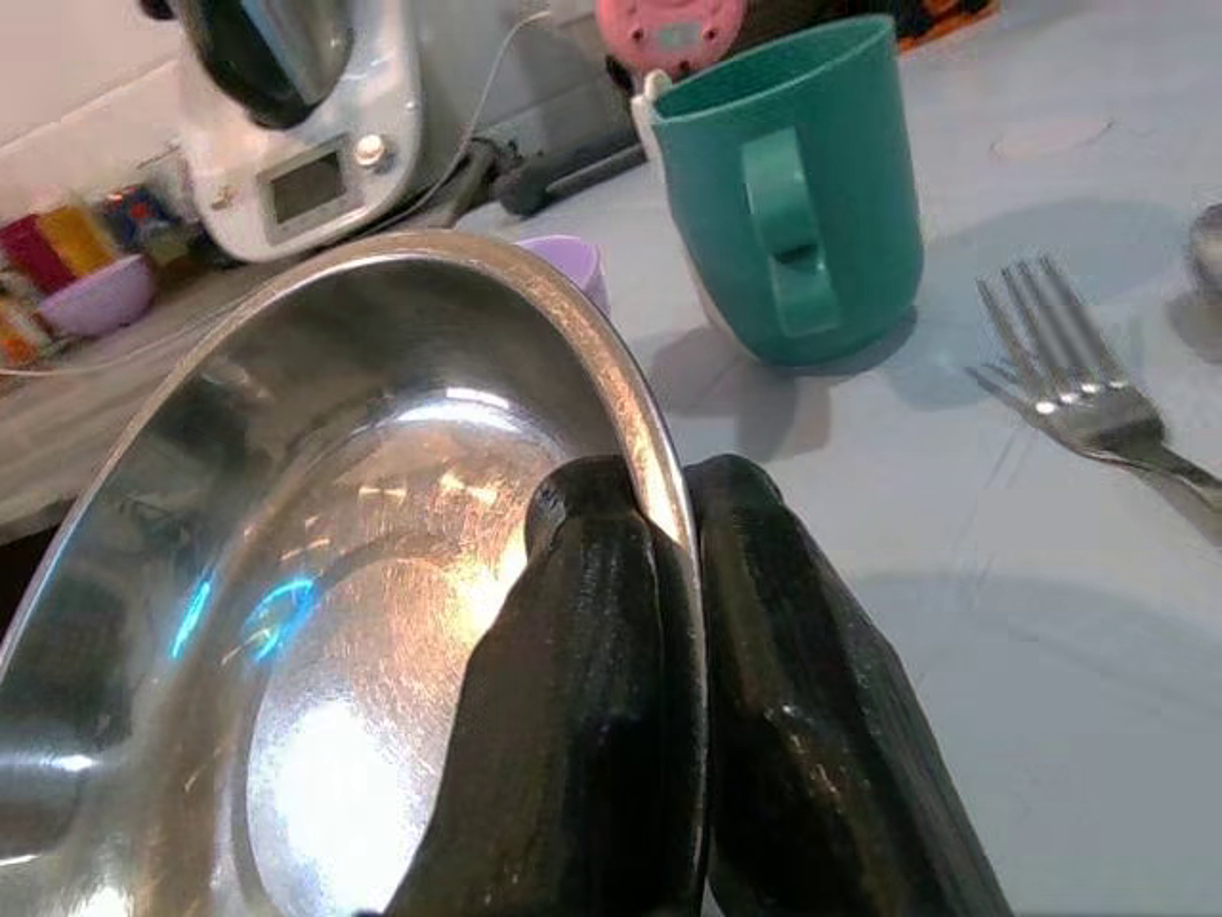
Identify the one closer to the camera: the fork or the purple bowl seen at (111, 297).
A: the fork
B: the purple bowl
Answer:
A: the fork
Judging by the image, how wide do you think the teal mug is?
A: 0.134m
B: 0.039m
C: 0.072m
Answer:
C: 0.072m
